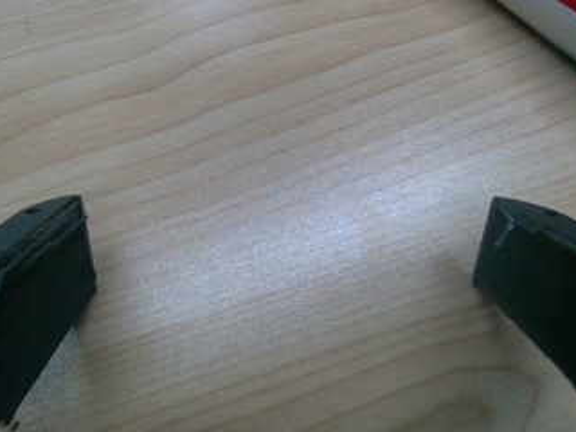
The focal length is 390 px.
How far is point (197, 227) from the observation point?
0.334 ft

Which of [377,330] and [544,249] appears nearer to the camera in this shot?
[544,249]

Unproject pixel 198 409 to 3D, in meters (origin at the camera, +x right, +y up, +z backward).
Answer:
(-0.020, -0.043, -0.086)

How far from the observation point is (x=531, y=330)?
76 mm

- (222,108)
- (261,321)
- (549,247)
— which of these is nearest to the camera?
(549,247)

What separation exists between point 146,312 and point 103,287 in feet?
0.042

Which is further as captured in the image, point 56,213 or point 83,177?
point 83,177

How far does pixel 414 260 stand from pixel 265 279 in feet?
0.128

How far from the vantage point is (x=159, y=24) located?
0.127m

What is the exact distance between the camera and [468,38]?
0.446ft

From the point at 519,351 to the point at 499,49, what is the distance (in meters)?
0.097

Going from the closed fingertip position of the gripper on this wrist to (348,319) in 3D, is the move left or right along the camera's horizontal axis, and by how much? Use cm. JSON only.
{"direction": "right", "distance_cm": 1.8}

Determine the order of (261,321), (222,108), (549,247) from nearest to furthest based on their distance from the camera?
(549,247), (261,321), (222,108)

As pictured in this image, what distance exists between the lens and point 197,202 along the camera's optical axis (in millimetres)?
105

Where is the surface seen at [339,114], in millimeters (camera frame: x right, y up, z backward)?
(15, 31, -119)

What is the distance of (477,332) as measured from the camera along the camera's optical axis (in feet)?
0.322

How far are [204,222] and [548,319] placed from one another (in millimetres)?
76

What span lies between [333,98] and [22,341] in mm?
101

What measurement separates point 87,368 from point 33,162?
0.193 ft

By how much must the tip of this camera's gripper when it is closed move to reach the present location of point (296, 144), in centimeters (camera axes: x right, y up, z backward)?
(0.5, 1.6, -0.6)

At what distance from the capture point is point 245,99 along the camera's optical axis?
119 millimetres

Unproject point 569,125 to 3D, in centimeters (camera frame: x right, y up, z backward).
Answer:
(8.6, 2.8, -12.5)

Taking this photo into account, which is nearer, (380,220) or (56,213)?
(56,213)

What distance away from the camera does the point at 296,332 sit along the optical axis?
94mm

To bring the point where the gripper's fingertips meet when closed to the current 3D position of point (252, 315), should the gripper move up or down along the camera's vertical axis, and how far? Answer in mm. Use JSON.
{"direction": "down", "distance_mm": 29}

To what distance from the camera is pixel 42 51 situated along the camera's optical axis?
119 mm

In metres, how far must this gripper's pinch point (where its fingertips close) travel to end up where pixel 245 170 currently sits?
0.012
